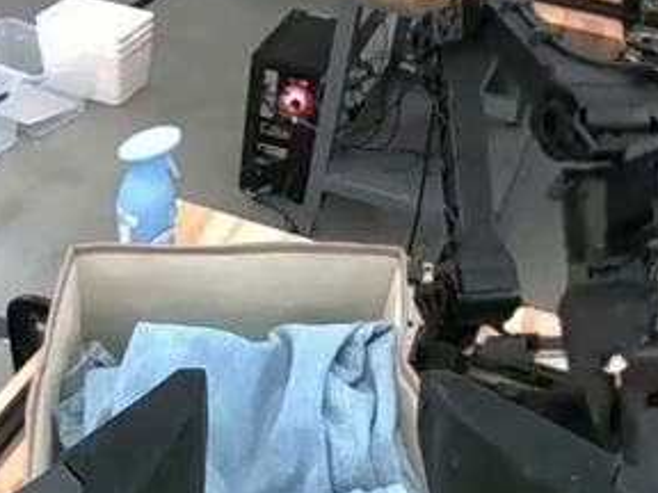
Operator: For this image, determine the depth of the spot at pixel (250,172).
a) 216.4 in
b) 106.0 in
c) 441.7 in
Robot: b
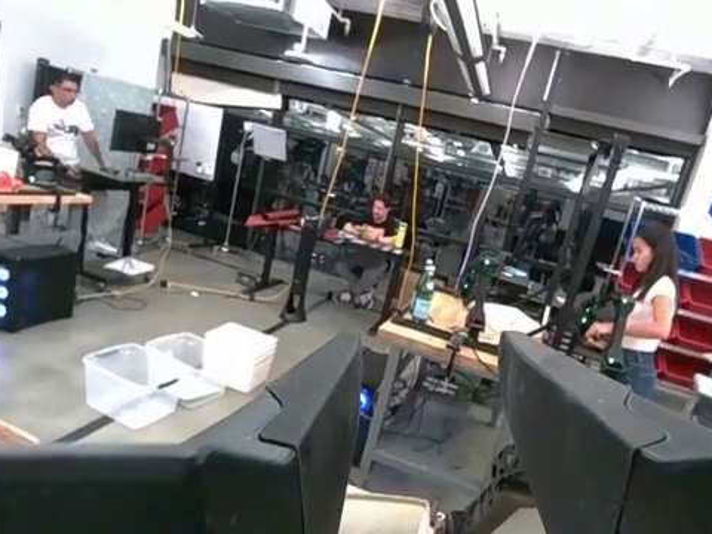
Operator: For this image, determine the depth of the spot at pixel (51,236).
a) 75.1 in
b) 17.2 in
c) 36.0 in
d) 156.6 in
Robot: d
